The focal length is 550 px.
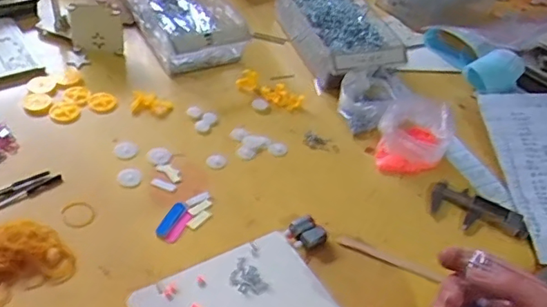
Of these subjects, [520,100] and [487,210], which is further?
[520,100]

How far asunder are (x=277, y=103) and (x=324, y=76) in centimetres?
8.1

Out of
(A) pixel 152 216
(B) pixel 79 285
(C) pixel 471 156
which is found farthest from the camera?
(C) pixel 471 156

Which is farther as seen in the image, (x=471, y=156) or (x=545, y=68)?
(x=545, y=68)

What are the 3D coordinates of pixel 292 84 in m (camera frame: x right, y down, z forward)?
(0.028, -0.103, 0.811)

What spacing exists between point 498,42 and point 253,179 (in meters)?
0.456

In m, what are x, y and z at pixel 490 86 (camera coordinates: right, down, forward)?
(0.326, -0.101, 0.821)

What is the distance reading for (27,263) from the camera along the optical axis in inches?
21.07

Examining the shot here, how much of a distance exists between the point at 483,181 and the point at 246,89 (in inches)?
13.70

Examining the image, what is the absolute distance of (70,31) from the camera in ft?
2.693

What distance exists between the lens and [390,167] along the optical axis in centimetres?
70.2

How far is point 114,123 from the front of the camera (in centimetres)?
71.1

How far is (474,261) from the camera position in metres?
0.441

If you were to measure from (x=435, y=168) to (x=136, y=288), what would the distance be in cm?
39.2

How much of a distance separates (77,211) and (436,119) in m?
0.454

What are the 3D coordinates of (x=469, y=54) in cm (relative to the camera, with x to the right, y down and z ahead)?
(32.1, -16.1, 89.2)

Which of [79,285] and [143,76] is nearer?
[79,285]

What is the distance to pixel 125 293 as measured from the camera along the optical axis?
1.755 feet

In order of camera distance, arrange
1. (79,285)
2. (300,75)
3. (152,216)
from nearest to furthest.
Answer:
(79,285) < (152,216) < (300,75)

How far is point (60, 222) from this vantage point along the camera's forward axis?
0.586 m

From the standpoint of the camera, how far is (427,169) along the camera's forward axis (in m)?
0.694

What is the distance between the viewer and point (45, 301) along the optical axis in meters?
0.516

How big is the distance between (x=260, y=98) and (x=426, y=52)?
33.3cm
